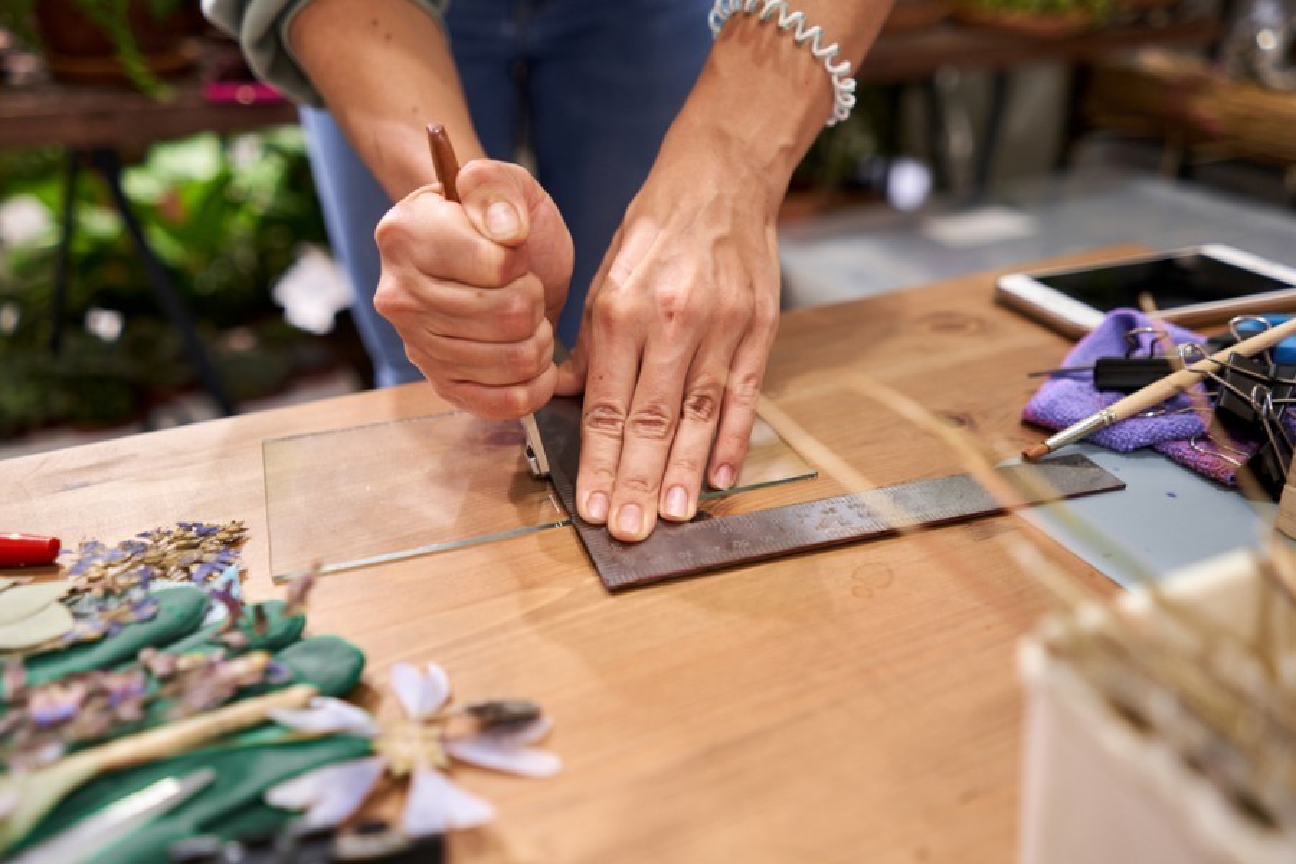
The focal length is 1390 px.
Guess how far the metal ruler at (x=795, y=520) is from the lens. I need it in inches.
23.7in.

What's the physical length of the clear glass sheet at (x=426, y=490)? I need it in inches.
9.7in.

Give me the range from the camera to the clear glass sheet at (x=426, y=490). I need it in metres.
0.634m.

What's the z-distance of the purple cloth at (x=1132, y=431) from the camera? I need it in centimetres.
64.3cm.

